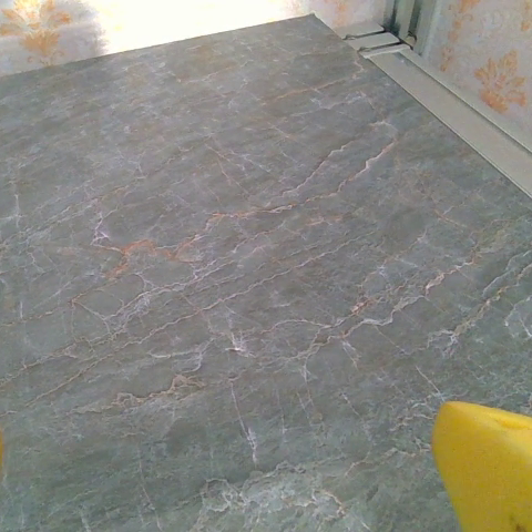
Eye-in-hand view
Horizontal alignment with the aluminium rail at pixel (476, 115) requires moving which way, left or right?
Going by the photo, right.
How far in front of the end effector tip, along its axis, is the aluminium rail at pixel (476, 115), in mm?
Approx. 257 mm.
